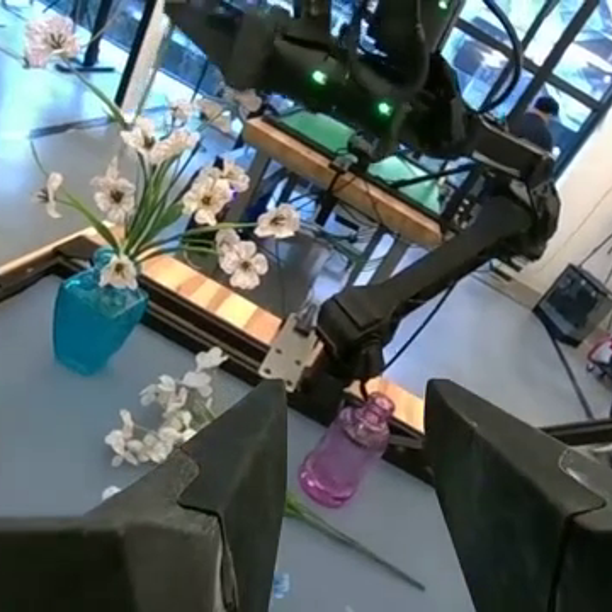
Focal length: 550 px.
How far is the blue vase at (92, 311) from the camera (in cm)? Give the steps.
Actual size: about 8.1 cm
Endpoints: (61, 285), (125, 339)
Size in pixels = sqrt((125 - 61)^2 + (339 - 285)^2) = 84 px
Depth = focal length * actual size / size in pixels = 550 * 8.1 / 84 = 53.0 cm
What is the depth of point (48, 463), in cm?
46.5
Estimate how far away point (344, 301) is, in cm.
66.1
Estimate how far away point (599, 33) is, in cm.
427.7
